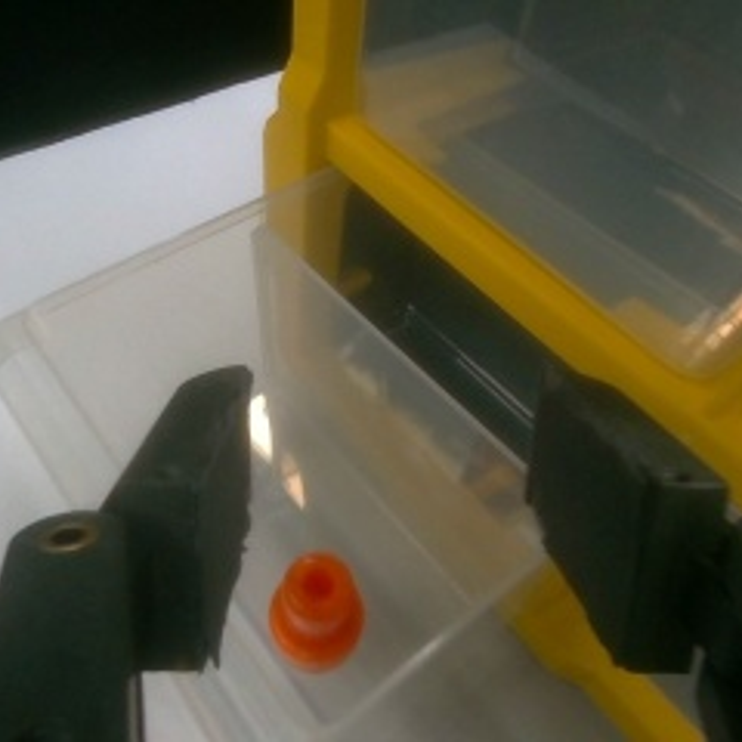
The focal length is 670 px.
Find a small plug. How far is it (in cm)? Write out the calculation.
Location: (316, 610)
Edge pixels: (270, 612), (363, 612)
Size in pixels = 363 - 270 = 93 px
Real size ≈ 2.5 cm
Depth = focal length · real size / size in pixels = 670 · 2.5 / 93 = 18.0 cm
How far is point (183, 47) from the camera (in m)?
0.39
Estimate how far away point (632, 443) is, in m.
0.08
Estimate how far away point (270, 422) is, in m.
0.26
